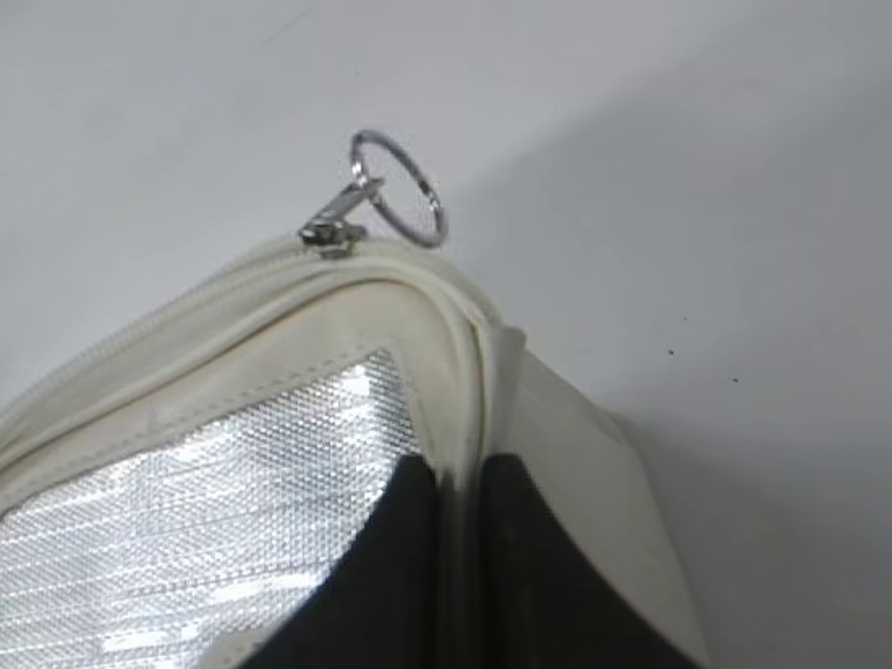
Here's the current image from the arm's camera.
how far r the fingers from the zipper at (373, 195)
(in cm) A rough figure will do. Answer in JSON.
=> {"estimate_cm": 20}
